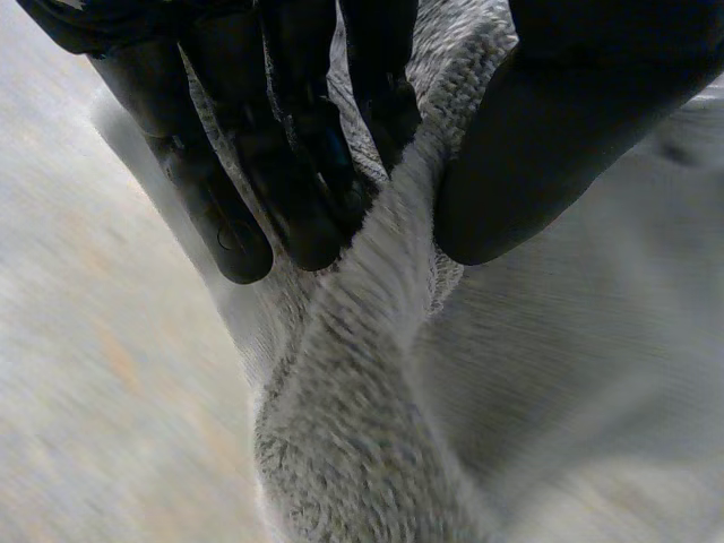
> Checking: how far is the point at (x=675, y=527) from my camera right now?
about 50.0 centimetres
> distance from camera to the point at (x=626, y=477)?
about 51.5 centimetres
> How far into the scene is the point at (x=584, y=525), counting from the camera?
about 49.7 centimetres
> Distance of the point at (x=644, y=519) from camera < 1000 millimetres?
yes
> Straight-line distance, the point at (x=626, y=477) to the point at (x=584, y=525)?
about 7.6 centimetres
